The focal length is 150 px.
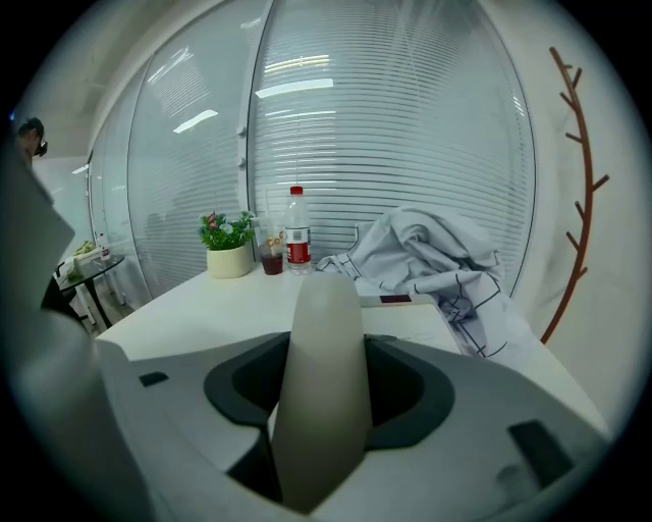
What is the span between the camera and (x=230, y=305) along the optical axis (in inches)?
10.36

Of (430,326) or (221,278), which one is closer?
(430,326)

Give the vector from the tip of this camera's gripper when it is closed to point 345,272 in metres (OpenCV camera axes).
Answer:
(0.054, -0.018, 0.250)

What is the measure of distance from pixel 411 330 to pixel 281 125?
572 millimetres

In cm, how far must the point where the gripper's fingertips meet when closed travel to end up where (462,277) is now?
19.8

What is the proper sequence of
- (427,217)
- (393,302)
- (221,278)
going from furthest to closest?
(221,278), (427,217), (393,302)

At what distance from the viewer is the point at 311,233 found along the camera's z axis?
46.1 centimetres

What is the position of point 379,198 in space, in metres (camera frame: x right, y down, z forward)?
(0.152, -0.170, 0.406)

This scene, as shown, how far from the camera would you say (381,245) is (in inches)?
12.77

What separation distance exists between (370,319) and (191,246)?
767 millimetres

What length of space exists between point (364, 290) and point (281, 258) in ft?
0.79

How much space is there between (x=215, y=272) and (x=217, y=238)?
0.309 feet

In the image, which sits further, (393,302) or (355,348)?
(393,302)

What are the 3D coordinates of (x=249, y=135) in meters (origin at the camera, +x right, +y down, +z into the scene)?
(-0.241, -0.386, 0.375)

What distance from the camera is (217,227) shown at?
34.4 centimetres

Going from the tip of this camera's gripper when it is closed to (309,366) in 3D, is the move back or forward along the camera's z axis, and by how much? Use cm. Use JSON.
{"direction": "back", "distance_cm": 2.8}

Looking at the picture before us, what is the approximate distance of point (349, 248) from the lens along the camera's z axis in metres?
0.46

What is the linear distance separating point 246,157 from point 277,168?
11.1 centimetres

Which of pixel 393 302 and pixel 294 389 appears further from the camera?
pixel 393 302

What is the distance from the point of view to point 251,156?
403mm

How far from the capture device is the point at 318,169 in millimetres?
402

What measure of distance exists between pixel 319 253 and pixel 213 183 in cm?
46.2

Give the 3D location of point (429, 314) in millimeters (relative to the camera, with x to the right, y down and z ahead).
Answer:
(115, 63, 147)

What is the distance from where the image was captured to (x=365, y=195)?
0.41 m

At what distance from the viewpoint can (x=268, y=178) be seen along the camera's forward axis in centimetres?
42.9

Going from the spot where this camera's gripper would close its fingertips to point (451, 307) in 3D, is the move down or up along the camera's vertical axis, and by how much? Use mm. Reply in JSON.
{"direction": "down", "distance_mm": 34}

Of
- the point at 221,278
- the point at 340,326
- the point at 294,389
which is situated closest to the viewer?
the point at 294,389
